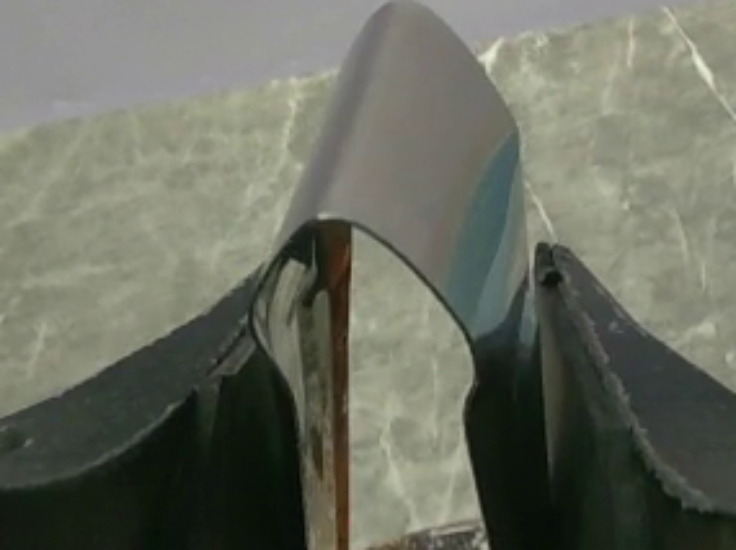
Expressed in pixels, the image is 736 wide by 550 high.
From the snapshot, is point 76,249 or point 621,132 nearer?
point 621,132

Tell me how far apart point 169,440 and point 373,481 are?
31.0 cm

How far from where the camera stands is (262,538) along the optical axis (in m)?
0.108

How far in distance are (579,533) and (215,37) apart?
44.5 centimetres

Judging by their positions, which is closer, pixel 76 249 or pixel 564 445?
pixel 564 445

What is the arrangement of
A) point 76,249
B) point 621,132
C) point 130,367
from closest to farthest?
point 130,367 → point 621,132 → point 76,249

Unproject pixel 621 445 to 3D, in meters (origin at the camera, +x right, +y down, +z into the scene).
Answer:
(0.019, 0.013, 0.077)

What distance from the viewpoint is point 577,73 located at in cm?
47.6

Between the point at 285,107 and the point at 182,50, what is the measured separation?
59mm

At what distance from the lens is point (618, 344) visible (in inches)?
3.99

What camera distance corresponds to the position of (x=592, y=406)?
0.088 metres

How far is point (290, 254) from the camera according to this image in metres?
0.136

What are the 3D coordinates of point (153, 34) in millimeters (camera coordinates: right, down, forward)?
(-105, -119, 499)

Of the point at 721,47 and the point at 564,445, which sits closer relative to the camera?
the point at 564,445

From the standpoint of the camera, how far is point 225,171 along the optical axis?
0.487 m

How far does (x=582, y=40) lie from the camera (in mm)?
488

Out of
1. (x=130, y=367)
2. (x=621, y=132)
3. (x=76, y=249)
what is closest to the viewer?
(x=130, y=367)

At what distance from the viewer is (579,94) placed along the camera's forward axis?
46.8 cm

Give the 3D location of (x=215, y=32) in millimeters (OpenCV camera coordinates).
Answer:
(-75, -120, 498)

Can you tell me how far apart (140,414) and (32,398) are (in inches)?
14.64

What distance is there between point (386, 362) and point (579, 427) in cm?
32.2

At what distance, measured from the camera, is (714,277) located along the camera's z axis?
15.69 inches

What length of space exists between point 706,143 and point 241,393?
0.383m
